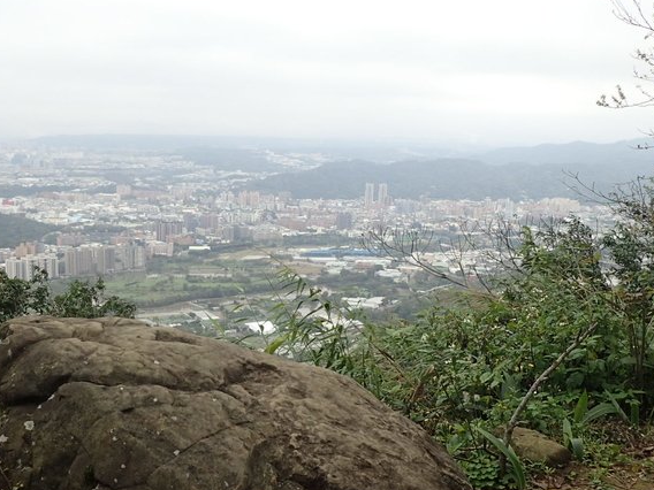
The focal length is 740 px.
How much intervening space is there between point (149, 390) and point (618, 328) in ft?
13.9

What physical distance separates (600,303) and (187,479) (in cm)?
441

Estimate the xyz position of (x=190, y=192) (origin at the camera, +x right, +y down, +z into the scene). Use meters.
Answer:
(-3.07, -1.16, 16.79)

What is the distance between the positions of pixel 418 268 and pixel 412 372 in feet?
9.98

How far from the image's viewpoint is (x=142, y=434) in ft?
9.24

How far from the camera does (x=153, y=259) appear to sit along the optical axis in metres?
11.9

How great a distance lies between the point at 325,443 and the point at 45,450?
1.11 meters

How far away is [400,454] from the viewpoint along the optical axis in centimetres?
314

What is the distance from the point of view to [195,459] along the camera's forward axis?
9.08 ft

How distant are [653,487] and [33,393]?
12.1 ft

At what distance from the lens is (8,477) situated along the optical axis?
9.22 ft

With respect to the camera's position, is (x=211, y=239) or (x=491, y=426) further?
(x=211, y=239)

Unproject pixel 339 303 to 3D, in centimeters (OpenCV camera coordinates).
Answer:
(10, 47, 599)

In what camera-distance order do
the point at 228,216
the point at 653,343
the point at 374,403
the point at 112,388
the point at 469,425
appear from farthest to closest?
the point at 228,216 → the point at 653,343 → the point at 469,425 → the point at 374,403 → the point at 112,388

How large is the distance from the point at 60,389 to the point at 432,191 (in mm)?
13981

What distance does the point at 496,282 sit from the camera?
8.14m

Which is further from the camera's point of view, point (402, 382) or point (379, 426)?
point (402, 382)

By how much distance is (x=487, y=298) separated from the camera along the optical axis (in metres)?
7.55

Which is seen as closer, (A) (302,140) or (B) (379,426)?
(B) (379,426)

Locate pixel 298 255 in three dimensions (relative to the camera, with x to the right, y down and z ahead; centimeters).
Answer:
(-37, 15, 976)

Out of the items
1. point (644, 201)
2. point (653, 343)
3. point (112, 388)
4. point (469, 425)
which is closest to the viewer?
point (112, 388)

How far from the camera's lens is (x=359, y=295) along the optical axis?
6589 millimetres

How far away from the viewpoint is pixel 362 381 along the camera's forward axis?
5.59 metres
